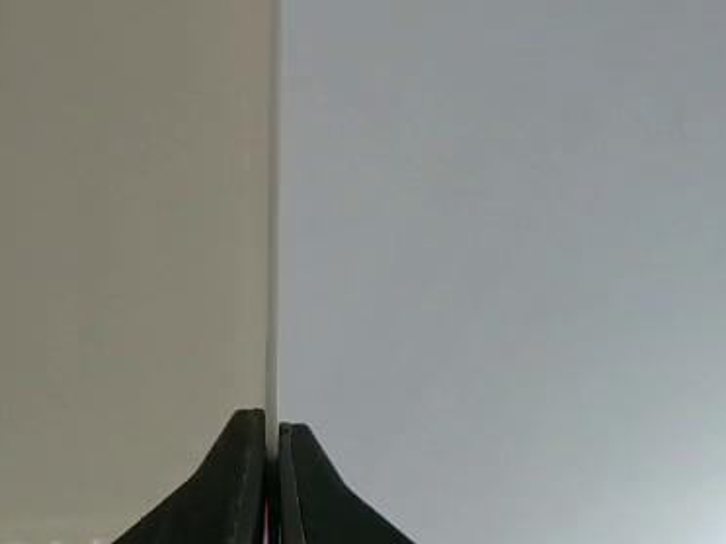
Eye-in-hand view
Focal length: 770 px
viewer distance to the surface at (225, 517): 0.088 meters
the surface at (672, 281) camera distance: 0.633 meters
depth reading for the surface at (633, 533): 0.717 meters
